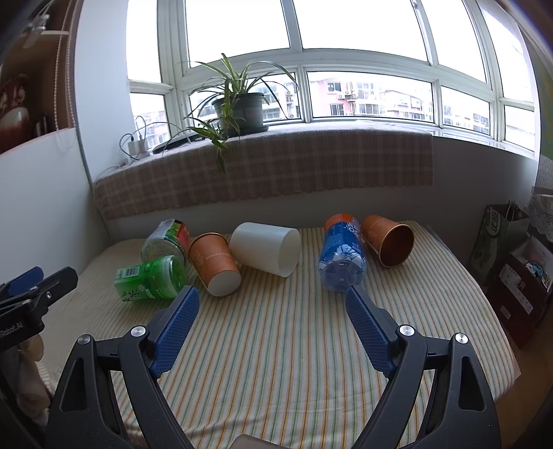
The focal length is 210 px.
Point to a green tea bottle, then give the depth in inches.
<150, 278>, 10.4 in
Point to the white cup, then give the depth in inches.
<265, 248>, 11.6 in
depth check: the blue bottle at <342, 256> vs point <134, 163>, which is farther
point <134, 163>
